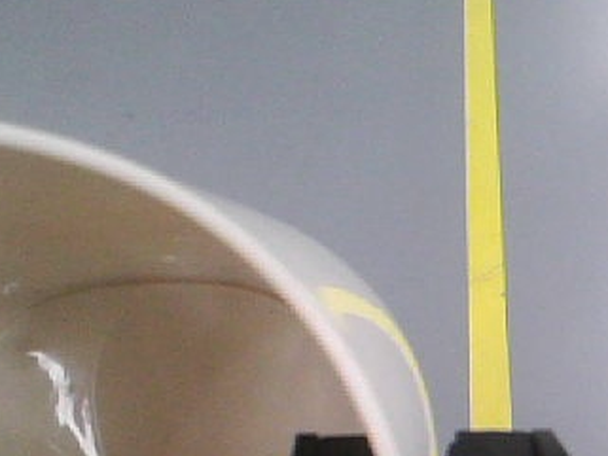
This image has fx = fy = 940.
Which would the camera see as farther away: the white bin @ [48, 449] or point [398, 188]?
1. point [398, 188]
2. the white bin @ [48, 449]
1

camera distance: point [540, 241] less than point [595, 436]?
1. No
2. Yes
1

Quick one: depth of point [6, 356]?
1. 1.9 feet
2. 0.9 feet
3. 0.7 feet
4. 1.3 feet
3

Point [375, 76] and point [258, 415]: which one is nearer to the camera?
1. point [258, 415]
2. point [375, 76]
1

